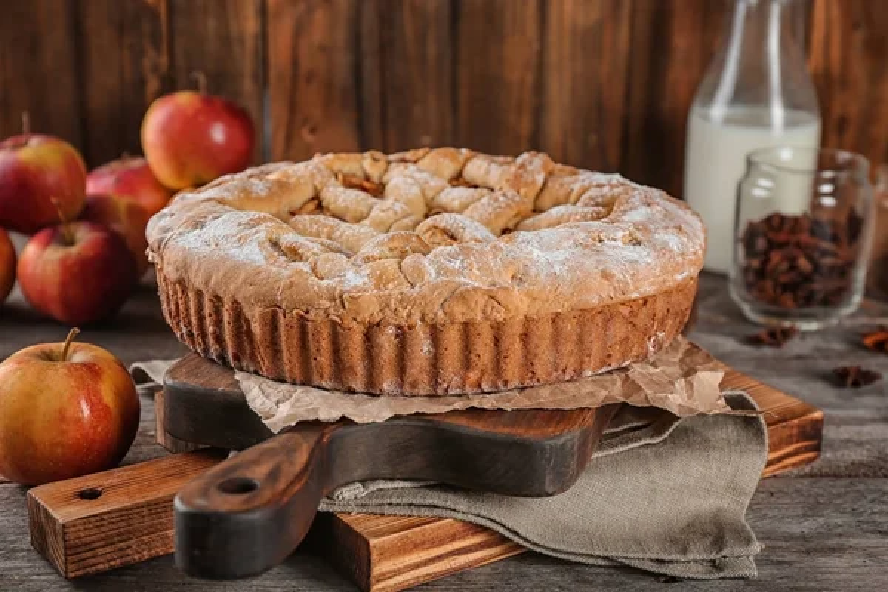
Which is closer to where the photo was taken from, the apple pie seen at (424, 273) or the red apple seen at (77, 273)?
the apple pie

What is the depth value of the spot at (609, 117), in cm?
roughly 143.0 cm

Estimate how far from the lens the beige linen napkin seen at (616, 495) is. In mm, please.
roughly 886 mm

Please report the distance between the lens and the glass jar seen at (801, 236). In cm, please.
roughly 116.1 cm

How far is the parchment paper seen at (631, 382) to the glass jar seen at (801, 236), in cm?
roughly 29.1 cm

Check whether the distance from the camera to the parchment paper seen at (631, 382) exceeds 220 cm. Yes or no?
no

